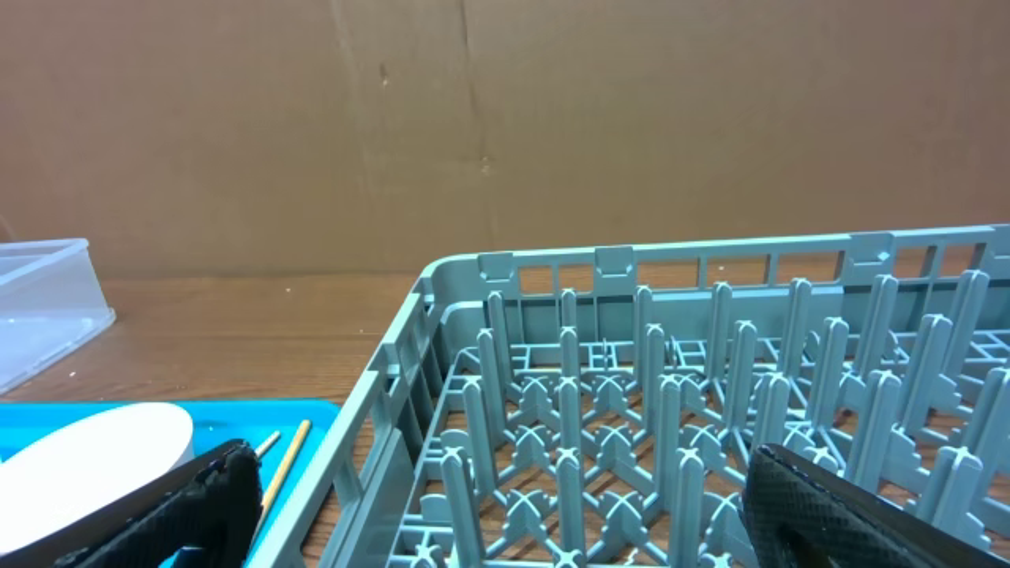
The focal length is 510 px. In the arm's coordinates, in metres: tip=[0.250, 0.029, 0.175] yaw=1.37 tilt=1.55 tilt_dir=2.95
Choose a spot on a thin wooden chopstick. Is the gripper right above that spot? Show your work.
Thin wooden chopstick: pixel (306, 425)
Spot straight below the gripper: below the image
Error right in the image ≈ -0.172 m
Error up in the image ≈ 0.238 m
Image right, in the arm's axes = (cos(yaw), sin(yaw)) = (cos(1.37), sin(1.37)) = (0.199, 0.980)
Image up, in the arm's axes = (-sin(yaw), cos(yaw)) = (-0.980, 0.199)
Move = error right × image right + error up × image up = -0.172 × (0.199, 0.980) + 0.238 × (-0.980, 0.199) = (-0.267, -0.121) m
Target = tip + move = (0.250, 0.029) + (-0.267, -0.121) = (-0.017, -0.092) m
Distance to move = √((-0.267)² + (-0.121)²) = 0.293 m
Lined up (within 0.02 m)? 0.293 ≥ 0.02, so no
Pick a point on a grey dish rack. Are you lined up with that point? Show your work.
Grey dish rack: pixel (478, 418)
Spot straight below the gripper: below the image
Error right in the image ≈ -0.025 m
Error up in the image ≈ 0.153 m
Image right, in the arm's axes = (cos(yaw), sin(yaw)) = (cos(1.37), sin(1.37)) = (0.199, 0.980)
Image up, in the arm's axes = (-sin(yaw), cos(yaw)) = (-0.980, 0.199)
Move = error right × image right + error up × image up = -0.025 × (0.199, 0.980) + 0.153 × (-0.980, 0.199) = (-0.155, 0.006) m
Target = tip + move = (0.250, 0.029) + (-0.155, 0.006) = (0.095, 0.035) m
Distance to move = √((-0.155)² + 0.006²) = 0.155 m
Lined up (within 0.02 m)? 0.155 ≥ 0.02, so no
